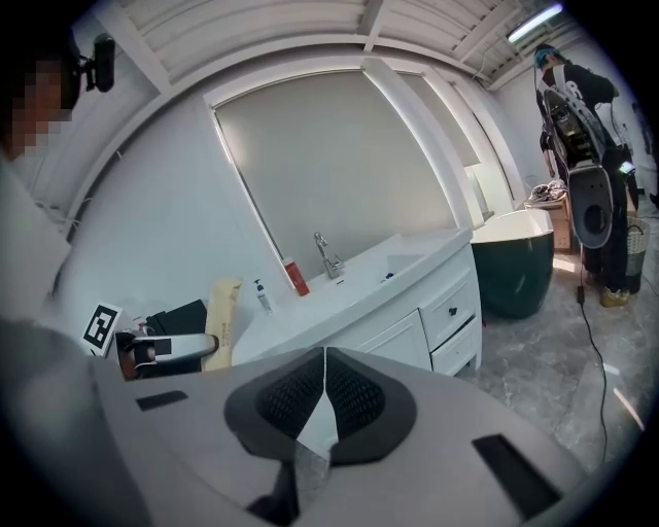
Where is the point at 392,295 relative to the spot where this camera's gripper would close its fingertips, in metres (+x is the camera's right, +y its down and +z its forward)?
(0.195, 0.037, 0.334)

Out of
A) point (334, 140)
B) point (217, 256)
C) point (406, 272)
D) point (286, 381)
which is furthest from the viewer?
point (334, 140)

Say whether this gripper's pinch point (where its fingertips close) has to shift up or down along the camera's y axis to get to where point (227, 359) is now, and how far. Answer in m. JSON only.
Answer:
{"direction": "down", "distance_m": 0.049}

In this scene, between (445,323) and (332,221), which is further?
(332,221)

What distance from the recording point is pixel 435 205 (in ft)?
3.862

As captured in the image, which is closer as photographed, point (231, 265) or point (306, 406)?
point (306, 406)

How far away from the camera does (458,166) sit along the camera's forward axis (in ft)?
3.331

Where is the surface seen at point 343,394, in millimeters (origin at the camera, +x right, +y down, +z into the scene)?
(8, 77, 77)

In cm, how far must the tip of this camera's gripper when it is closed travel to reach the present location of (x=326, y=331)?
33.1

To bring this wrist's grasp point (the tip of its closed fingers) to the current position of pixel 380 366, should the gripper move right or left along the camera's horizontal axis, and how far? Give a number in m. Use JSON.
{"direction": "right", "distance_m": 0.034}

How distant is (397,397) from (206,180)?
1.247 m

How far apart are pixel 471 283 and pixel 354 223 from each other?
0.776m

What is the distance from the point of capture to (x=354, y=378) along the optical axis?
2.76 inches

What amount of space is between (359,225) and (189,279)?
119.0 centimetres

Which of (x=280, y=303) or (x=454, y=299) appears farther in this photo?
(x=280, y=303)

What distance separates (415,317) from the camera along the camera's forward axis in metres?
0.464

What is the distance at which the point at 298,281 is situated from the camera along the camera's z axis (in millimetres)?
786

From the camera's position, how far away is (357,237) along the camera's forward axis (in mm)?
1068

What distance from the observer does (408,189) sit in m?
1.121

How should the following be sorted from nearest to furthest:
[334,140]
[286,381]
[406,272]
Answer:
[286,381], [406,272], [334,140]

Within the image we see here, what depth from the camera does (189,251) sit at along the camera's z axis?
783 millimetres

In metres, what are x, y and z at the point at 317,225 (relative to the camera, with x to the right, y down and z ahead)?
(-0.079, -0.266, 1.015)

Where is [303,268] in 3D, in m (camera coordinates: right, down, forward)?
(-0.174, 0.015, 1.017)

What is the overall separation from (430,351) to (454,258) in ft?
1.196

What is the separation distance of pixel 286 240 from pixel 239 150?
0.774m

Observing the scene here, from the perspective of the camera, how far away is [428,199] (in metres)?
1.162

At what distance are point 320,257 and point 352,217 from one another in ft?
1.180
